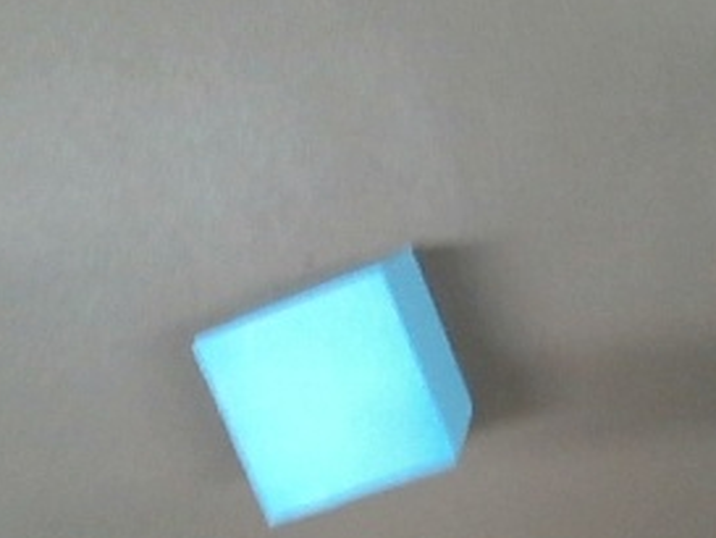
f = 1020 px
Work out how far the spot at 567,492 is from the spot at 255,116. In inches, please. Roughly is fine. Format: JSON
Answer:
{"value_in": 6}
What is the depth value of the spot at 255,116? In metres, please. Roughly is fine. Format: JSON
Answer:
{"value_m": 0.34}
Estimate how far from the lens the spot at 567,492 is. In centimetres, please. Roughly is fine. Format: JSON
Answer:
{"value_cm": 34}
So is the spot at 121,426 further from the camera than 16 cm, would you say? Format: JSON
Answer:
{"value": true}
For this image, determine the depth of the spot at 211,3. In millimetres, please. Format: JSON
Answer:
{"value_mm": 339}
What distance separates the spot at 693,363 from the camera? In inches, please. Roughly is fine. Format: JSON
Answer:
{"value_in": 13}
